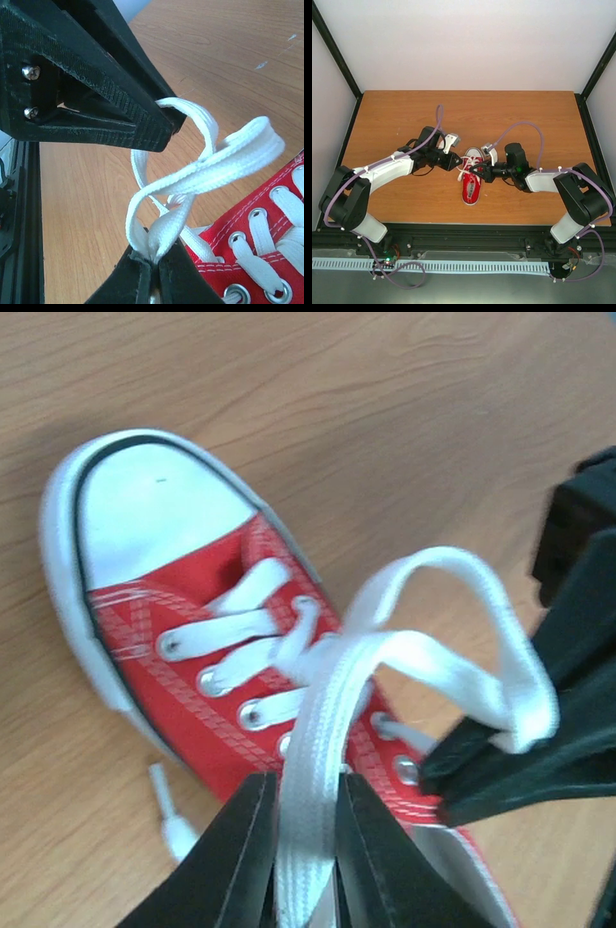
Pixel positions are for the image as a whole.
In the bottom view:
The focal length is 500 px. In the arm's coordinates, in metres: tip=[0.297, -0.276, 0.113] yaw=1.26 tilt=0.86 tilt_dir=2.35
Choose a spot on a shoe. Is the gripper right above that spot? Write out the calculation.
Shoe: at (193, 646)
Going straight down, the gripper lands at: (307, 803)
Offset right in the image ≈ -0.008 m
Offset up in the image ≈ 0.042 m
Image right, in the arm's axes = (cos(yaw), sin(yaw)) = (cos(1.26), sin(1.26)) = (0.306, 0.952)
Image up, in the arm's axes = (-sin(yaw), cos(yaw)) = (-0.952, 0.306)
Move = offset right × image right + offset up × image up = -0.008 × (0.306, 0.952) + 0.042 × (-0.952, 0.306) = (-0.042, 0.005) m
Goal = tip + move = (0.297, -0.276) + (-0.042, 0.005) = (0.255, -0.271) m
Length of the move = √((-0.042)² + 0.005²) = 0.042 m
Lined up (within 0.02 m)? 0.042 ≥ 0.02, so no
